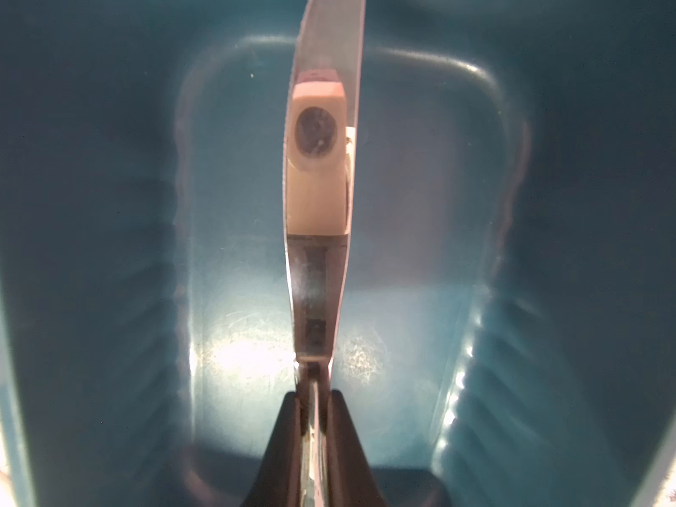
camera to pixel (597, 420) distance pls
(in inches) 3.6 inches
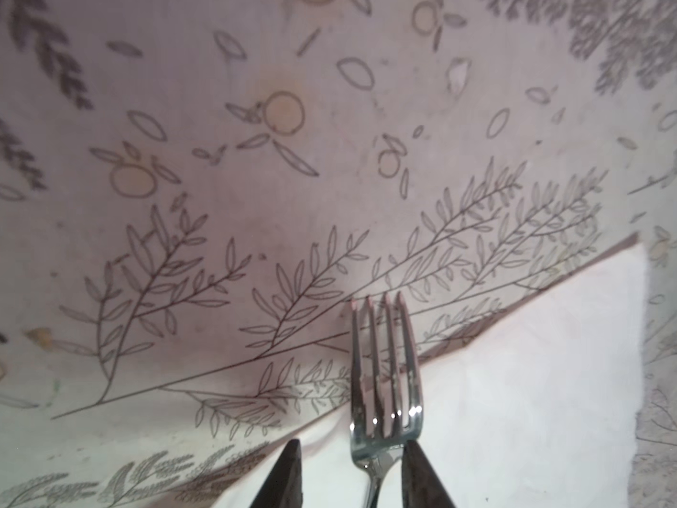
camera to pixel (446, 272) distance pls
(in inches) 3.7 inches
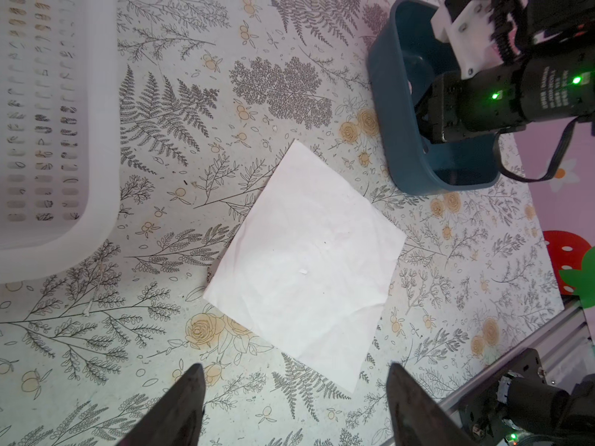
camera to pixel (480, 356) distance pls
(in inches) 14.4 inches
